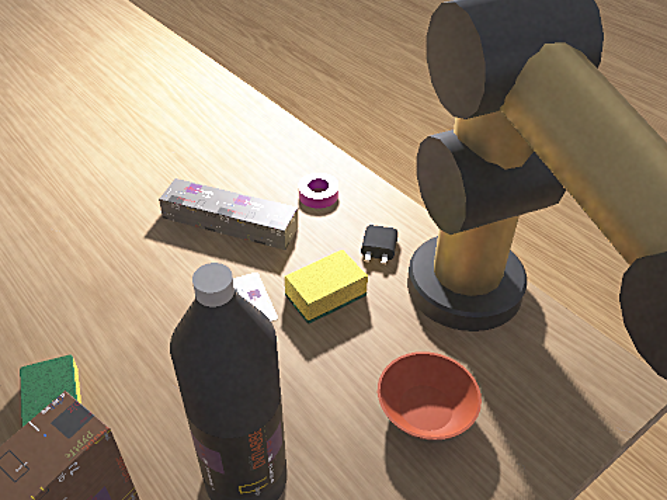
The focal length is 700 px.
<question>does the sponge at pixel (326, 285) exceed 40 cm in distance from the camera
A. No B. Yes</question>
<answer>B</answer>
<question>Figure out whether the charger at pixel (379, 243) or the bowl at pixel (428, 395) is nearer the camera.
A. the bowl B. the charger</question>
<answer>A</answer>
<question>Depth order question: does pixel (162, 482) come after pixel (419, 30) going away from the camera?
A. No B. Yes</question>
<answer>A</answer>
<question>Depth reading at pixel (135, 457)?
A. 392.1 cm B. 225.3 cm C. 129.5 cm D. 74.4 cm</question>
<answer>D</answer>
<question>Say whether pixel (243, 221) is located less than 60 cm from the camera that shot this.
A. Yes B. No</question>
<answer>B</answer>
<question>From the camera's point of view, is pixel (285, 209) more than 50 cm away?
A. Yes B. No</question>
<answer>A</answer>
